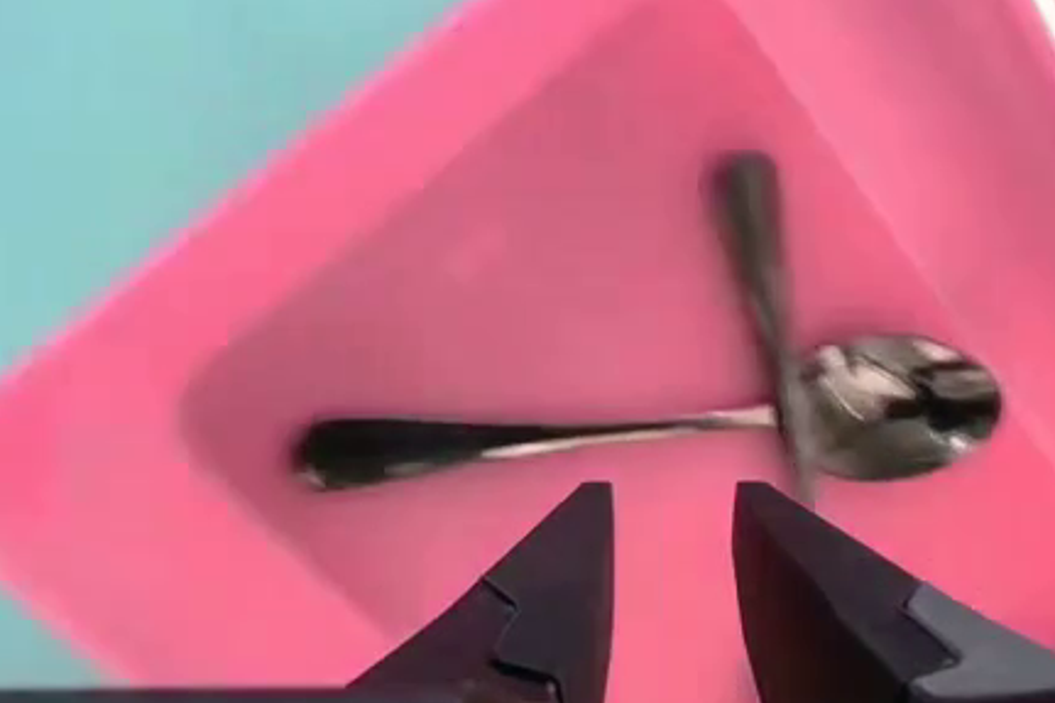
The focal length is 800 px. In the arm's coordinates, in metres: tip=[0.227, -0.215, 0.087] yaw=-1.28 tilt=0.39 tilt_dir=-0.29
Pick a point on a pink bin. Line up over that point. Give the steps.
Pink bin: at (326, 224)
Going straight down, the gripper lands at: (579, 458)
Error right in the image: about -0.058 m
Error up in the image: about 0.055 m
Image right, in the arm's axes = (cos(yaw), sin(yaw)) = (cos(-1.28), sin(-1.28)) = (0.287, -0.958)
Image up, in the arm's axes = (-sin(yaw), cos(yaw)) = (0.958, 0.287)
Move = error right * image right + error up * image up = -0.058 * (0.287, -0.958) + 0.055 * (0.958, 0.287) = (0.036, 0.071) m
Goal = tip + move = (0.227, -0.215) + (0.036, 0.071) = (0.263, -0.144) m
Length of the move = sqrt(0.036^2 + 0.071^2) = 0.080 m
Lined up before the move (within 0.02 m)? 0.080 >= 0.02, so no
